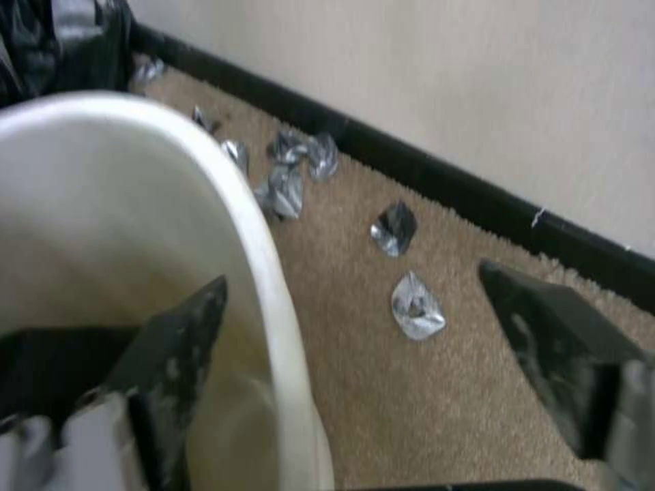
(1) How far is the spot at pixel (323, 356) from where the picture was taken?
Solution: About 14.9 in.
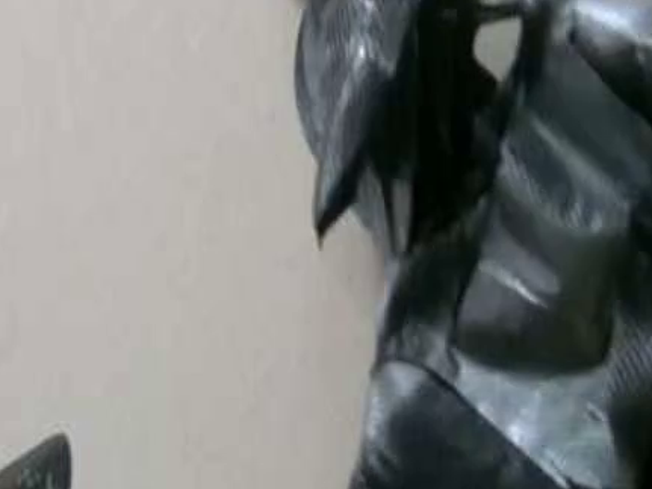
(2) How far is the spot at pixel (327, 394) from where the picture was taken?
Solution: About 6.3 in.
